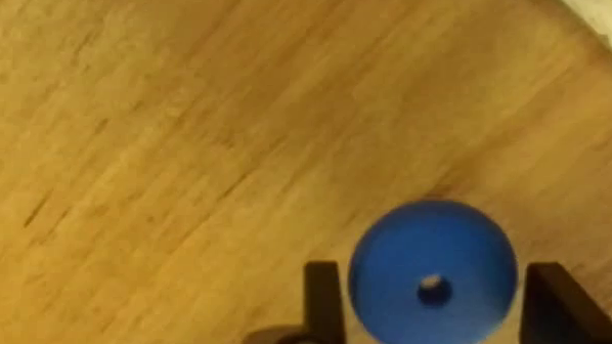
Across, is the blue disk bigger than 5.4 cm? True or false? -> False.
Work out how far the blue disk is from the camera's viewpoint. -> 17.3 cm.
